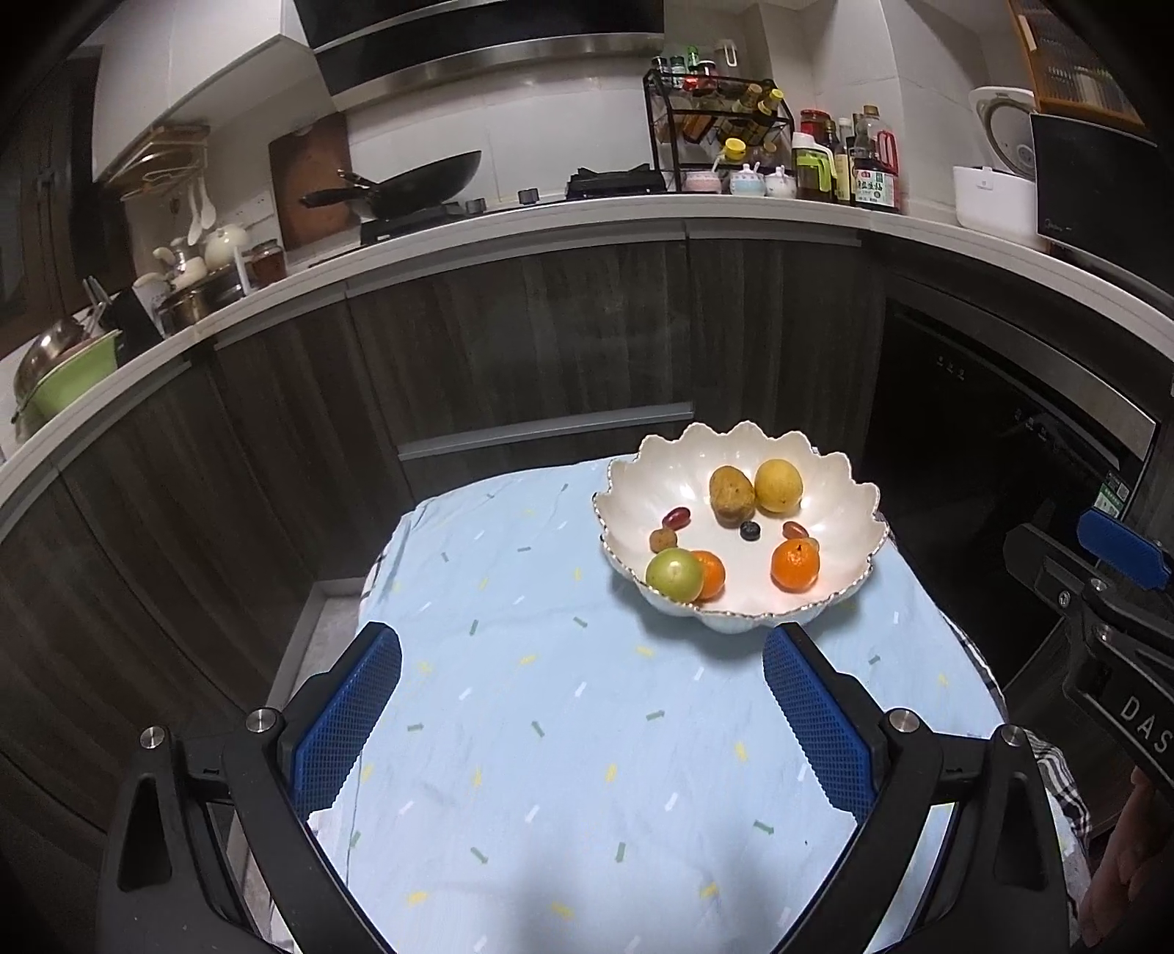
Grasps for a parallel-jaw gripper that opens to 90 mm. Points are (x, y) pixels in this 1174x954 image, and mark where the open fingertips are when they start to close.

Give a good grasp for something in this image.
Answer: [[759, 567], [826, 583]]

